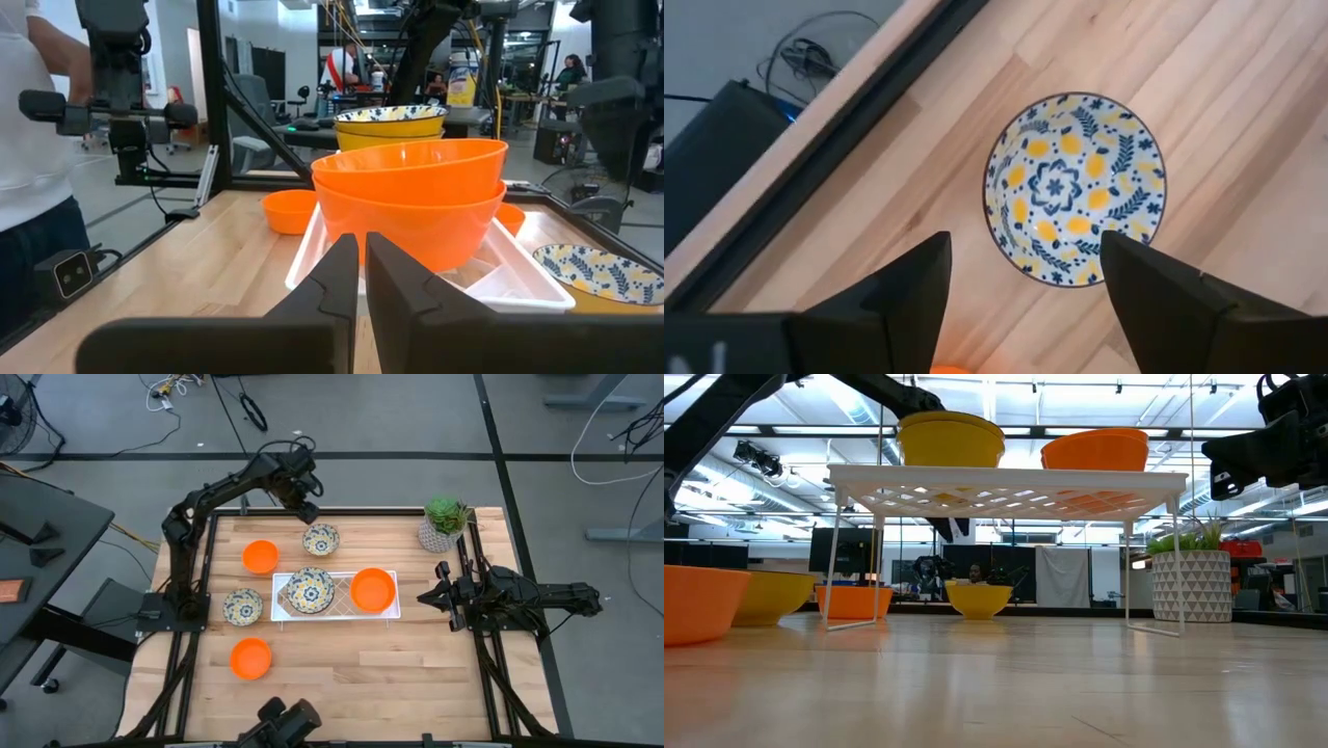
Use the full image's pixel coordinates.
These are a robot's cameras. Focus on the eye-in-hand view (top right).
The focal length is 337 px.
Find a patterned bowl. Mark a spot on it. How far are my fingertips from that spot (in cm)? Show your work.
Where the fingertips would meet: pixel (1029, 249), depth ≈ 11.0 cm
Patterned bowl: pixel (1073, 187), depth ≈ 25.6 cm
Ahead = object depth - fingertip depth = 25.6 - 11.0 = 14.6 cm
Right of the fingertips ≈ 4.7 cm
Down from the fingertips ≈ -2.1 cm
Straight-line distance = √(ahead² + right² + down²) = √(14.6² + 4.7² + (-2.1)²) = 15.5 cm
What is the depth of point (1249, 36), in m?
0.280
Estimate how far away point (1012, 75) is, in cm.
25.1
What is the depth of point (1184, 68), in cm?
27.3
